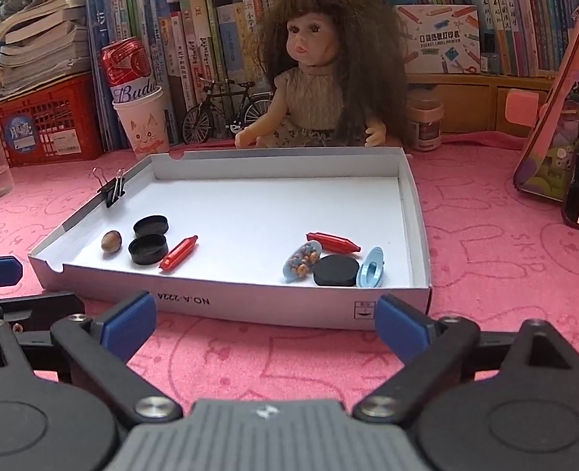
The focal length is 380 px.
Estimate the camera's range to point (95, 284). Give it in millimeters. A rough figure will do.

255

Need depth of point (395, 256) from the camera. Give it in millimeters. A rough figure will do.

288

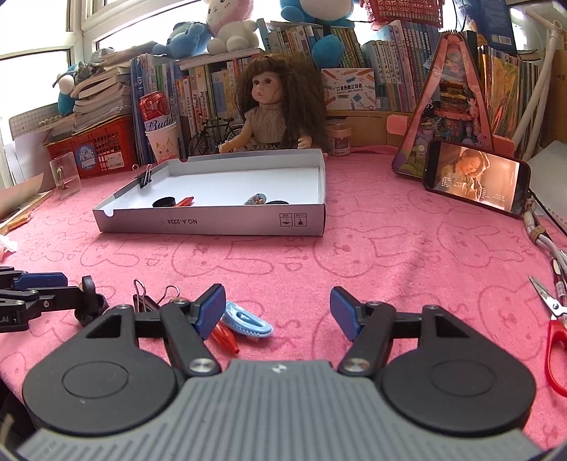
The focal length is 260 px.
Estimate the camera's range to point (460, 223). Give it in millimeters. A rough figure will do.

263

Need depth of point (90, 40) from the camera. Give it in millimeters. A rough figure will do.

630

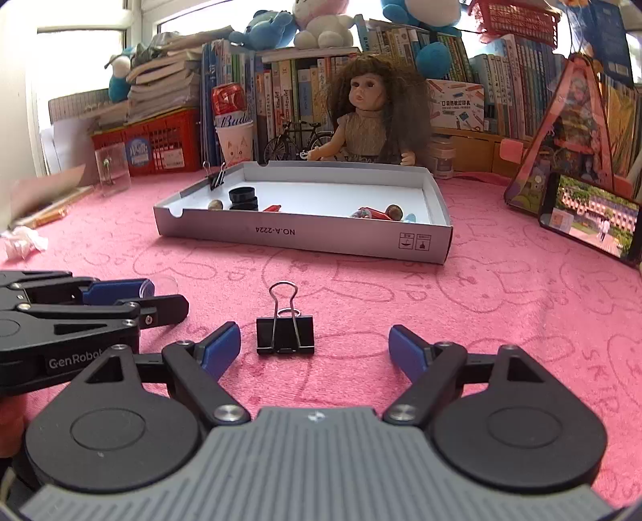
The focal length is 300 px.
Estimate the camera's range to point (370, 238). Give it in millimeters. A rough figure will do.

246

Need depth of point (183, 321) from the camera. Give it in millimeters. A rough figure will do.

186

